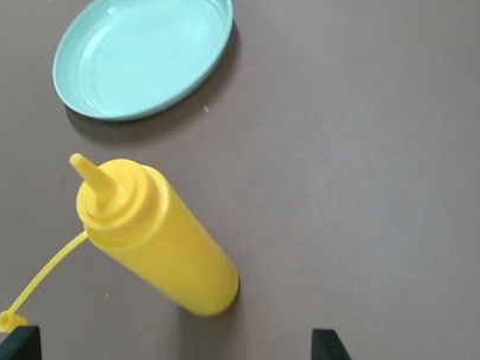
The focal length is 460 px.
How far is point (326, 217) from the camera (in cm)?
33.3
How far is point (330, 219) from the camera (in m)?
0.331
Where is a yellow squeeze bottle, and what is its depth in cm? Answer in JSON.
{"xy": [135, 217], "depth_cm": 20.8}
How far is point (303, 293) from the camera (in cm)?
31.2
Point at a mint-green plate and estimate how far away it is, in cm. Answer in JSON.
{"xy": [151, 37], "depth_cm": 48.7}
